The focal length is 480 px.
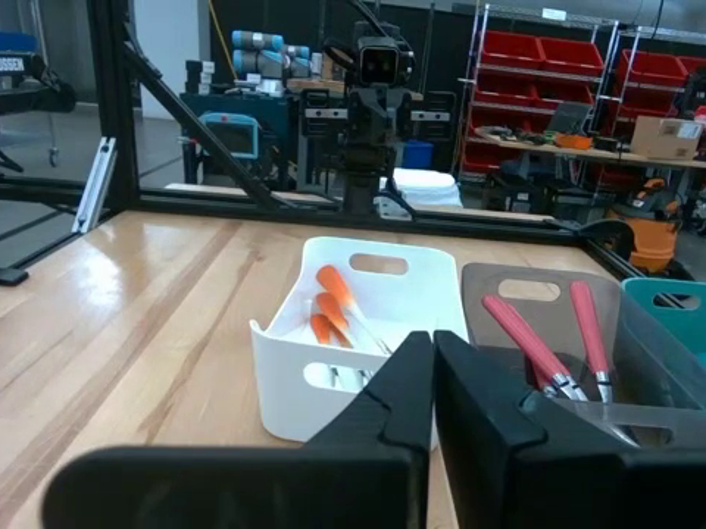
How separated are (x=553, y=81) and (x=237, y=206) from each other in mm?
3745

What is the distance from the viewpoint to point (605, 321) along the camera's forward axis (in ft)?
1.31

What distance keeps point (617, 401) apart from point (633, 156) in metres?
2.94

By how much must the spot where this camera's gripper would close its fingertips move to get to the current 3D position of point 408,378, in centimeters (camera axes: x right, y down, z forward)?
(-0.8, 0.0, -3.0)

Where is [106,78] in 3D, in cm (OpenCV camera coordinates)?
(-33.2, -25.2, 66.3)

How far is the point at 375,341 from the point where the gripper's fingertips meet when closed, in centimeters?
30.3

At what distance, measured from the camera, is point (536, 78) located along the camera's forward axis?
146.31 inches

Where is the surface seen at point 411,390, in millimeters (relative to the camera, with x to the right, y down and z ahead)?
(9, 20, 74)

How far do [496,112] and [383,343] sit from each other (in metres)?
3.76

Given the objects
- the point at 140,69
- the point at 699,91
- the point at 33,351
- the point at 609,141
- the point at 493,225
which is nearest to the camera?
the point at 33,351

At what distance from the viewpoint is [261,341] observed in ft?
0.93

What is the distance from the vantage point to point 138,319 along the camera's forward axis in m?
0.45

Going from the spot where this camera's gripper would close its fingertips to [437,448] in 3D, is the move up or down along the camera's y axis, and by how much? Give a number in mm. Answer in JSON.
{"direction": "down", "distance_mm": 106}

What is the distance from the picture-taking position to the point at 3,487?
27.1 cm

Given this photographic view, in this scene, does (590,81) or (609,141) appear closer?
(609,141)

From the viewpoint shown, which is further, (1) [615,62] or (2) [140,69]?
(1) [615,62]

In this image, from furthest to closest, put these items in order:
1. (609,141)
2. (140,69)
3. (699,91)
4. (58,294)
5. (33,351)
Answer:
(699,91), (609,141), (140,69), (58,294), (33,351)

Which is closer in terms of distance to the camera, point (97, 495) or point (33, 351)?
point (97, 495)

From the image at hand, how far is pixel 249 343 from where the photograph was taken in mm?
427

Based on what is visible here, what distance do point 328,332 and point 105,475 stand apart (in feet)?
1.29

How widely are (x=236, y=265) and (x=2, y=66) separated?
51.1 centimetres

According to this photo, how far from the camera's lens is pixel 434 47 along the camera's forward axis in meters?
3.91

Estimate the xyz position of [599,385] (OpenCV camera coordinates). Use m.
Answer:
(0.185, 0.091, 0.345)

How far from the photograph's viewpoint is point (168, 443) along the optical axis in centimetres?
30.9

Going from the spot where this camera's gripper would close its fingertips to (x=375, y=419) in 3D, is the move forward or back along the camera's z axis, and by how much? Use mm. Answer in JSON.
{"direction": "back", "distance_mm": 43}

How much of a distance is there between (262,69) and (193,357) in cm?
249.9

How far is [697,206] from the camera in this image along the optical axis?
3560mm
